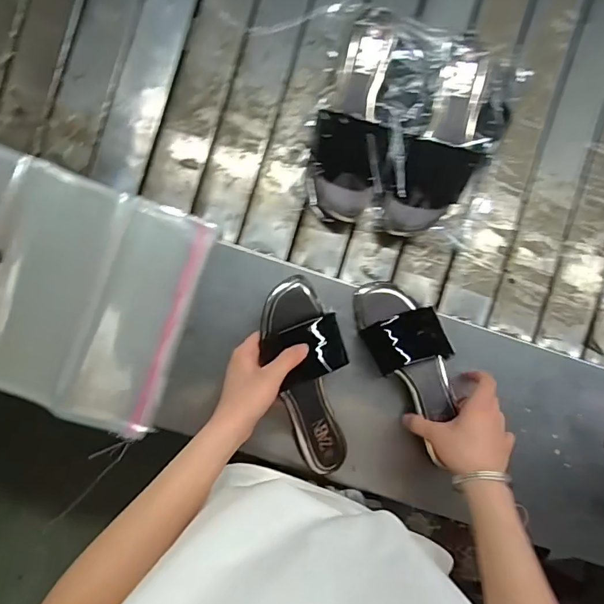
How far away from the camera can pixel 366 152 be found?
52.2cm

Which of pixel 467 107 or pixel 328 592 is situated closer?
pixel 328 592

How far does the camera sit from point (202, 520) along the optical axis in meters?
0.338

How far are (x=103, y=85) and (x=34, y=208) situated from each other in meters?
0.178

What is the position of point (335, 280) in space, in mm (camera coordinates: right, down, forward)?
(41, -25, 568)

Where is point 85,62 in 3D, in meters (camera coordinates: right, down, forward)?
(-0.264, -0.291, 0.562)

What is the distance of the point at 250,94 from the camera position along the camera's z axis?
58.1cm

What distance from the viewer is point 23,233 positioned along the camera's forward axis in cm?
50.4

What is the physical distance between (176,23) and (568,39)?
1.618ft

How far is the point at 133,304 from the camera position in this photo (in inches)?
20.73

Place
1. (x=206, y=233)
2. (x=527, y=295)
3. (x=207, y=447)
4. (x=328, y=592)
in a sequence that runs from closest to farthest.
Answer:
1. (x=328, y=592)
2. (x=207, y=447)
3. (x=206, y=233)
4. (x=527, y=295)

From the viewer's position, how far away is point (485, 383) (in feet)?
1.721

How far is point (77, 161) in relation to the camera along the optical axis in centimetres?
55.5

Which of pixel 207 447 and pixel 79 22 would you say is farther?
pixel 79 22

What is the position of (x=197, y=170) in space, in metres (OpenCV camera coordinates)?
(-0.131, -0.162, 0.575)

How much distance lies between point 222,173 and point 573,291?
0.472m

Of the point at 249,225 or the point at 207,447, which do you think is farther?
the point at 249,225

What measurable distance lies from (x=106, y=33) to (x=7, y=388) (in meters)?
0.441

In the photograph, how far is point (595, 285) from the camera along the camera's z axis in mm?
612

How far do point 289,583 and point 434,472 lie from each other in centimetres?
30.3

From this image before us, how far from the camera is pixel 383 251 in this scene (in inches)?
23.27

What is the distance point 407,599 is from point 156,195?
0.493m

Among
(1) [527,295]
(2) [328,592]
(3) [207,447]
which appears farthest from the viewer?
(1) [527,295]
